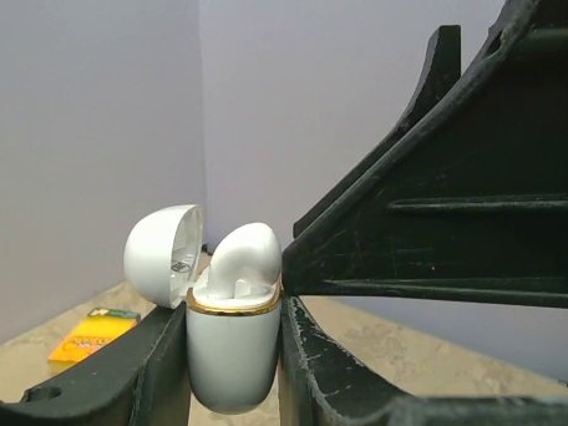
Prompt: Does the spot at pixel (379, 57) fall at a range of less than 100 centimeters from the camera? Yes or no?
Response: Yes.

